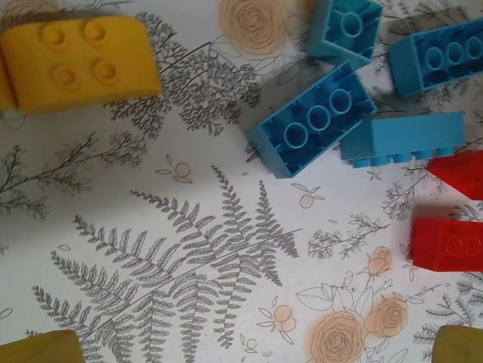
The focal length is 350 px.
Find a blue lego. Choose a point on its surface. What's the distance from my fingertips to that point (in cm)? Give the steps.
Where the fingertips would meet: at (256, 344), depth ≈ 9.4 cm
Blue lego: at (429, 59), depth ≈ 21.0 cm
Ahead = object depth - fingertip depth = 21.0 - 9.4 = 11.6 cm
Right of the fingertips ≈ 10.6 cm
Down from the fingertips ≈ -12.7 cm
Total distance = sqrt(ahead^2 + right^2 + down^2) = sqrt(11.6^2 + 10.6^2 + (-12.7)^2) = 20.2 cm
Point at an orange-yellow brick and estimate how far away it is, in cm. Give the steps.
Position in the image: (66, 64)
Edges: (10, 72), (151, 49)
Size in pixels = sqrt((151 - 10)^2 + (72 - 49)^2) = 143 px
Real size ≈ 5.9 cm
Depth = focal length * real size / size in pixels = 350 * 5.9 / 143 = 14.4 cm
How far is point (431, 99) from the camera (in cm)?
23.2
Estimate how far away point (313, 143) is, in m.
0.187
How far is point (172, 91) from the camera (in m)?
0.179
